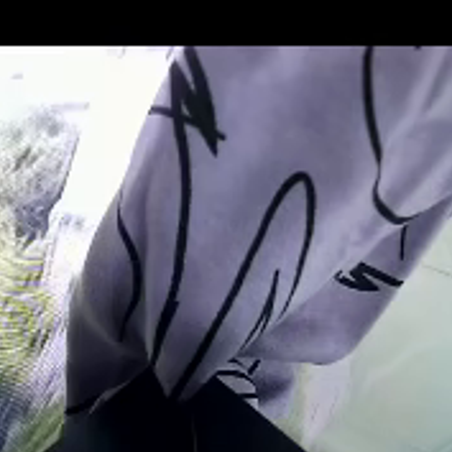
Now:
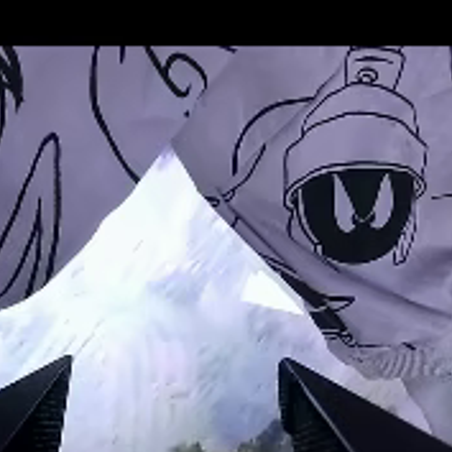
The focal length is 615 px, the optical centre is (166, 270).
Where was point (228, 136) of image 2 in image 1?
out of view
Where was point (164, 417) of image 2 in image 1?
out of view
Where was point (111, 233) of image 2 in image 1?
out of view
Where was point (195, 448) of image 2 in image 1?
out of view
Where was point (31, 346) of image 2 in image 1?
out of view
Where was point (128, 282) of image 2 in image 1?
out of view
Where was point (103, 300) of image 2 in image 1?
out of view
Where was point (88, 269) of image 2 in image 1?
out of view
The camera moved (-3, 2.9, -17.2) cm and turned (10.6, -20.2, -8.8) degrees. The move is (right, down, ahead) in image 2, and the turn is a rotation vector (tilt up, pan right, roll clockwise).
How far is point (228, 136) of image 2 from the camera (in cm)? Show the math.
Match in image 1: out of view, so can't triangulate
Depth by eye ≈ 29.3 cm
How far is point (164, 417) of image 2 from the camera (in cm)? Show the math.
Match in image 1: out of view, so can't triangulate
Depth by eye ≈ 34.1 cm
